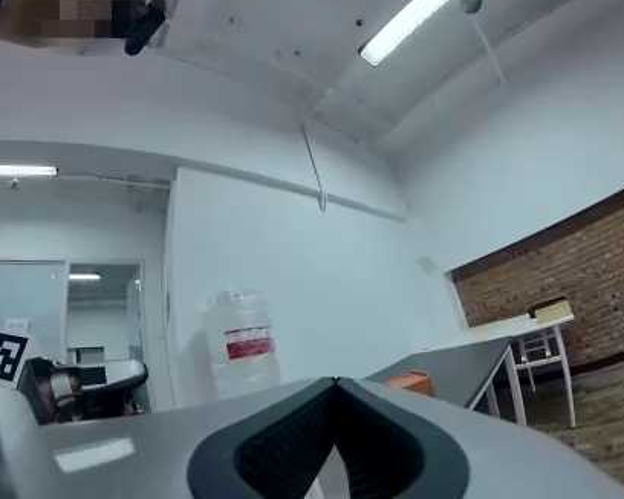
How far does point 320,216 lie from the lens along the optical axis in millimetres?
1649

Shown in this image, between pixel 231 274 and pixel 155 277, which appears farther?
pixel 155 277

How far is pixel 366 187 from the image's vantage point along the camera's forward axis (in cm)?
210.9

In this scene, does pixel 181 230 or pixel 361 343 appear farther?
pixel 361 343

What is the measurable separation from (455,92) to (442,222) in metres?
1.36

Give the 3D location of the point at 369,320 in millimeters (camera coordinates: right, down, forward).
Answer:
(384, 481, 1480)

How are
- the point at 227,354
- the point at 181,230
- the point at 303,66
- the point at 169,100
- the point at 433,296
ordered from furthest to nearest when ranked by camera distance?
the point at 433,296 → the point at 303,66 → the point at 169,100 → the point at 181,230 → the point at 227,354

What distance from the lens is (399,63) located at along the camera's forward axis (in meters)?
1.68

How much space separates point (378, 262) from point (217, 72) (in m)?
2.07

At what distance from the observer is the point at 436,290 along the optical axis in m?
2.08

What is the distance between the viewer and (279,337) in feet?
3.62

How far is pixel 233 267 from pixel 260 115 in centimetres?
128.0

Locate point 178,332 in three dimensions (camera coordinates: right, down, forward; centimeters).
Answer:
(-55.8, 33.0, 86.1)

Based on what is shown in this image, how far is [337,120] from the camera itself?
219.9 centimetres

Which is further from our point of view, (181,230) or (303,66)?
(303,66)

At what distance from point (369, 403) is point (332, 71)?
2.47 meters

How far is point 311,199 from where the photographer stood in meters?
1.67

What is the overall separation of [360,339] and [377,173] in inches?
68.50

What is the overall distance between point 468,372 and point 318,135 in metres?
2.10

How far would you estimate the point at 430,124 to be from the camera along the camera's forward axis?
7.320 feet

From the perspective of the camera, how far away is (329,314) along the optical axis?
4.357ft

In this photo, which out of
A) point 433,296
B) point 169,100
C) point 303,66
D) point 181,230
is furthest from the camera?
point 433,296

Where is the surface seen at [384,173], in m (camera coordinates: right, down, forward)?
(0.800, -0.865, 2.475)
